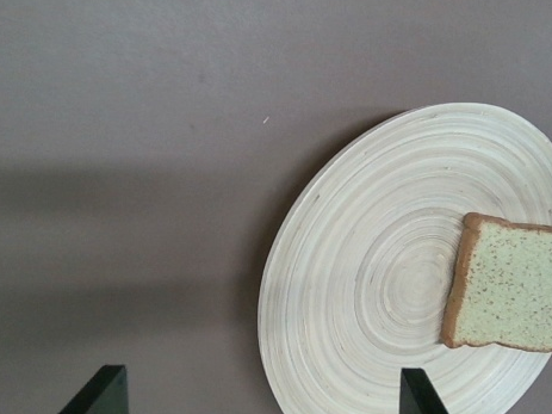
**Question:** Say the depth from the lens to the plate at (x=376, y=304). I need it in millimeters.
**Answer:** about 372 mm

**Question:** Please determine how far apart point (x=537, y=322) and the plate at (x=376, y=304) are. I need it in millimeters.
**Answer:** about 145 mm

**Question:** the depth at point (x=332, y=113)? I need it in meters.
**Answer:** about 0.336 m

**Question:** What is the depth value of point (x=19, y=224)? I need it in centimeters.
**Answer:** about 28.7 cm

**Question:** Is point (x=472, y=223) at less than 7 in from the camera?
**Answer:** no

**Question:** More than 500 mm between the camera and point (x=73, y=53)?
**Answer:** no

